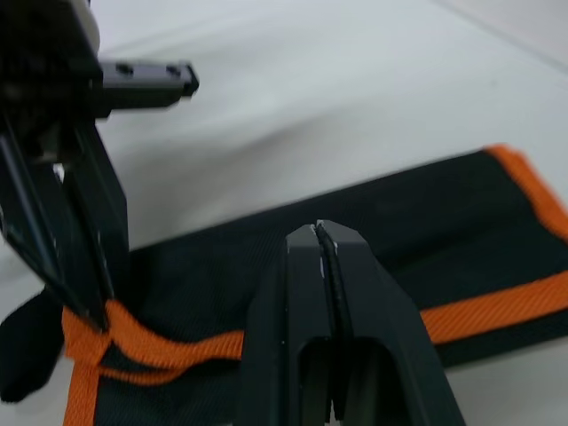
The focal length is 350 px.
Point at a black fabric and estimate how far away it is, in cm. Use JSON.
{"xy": [30, 333], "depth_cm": 11.7}
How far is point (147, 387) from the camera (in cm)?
10.5
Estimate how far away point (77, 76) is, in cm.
11.1
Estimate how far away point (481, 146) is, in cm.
15.6
